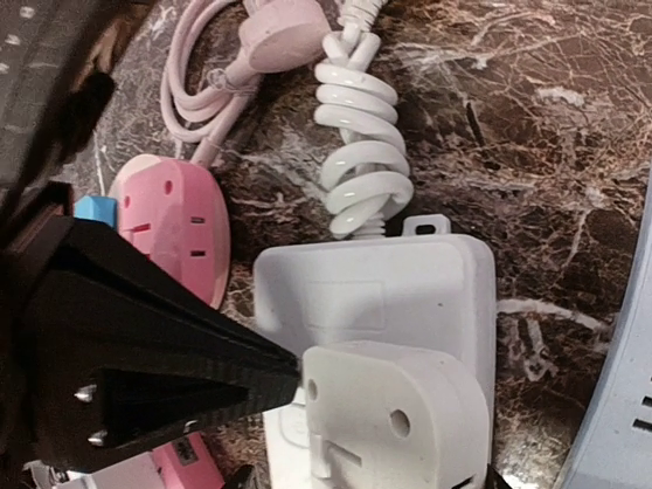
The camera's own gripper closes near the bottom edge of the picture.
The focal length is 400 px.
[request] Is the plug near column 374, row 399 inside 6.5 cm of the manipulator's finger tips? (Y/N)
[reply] Y.
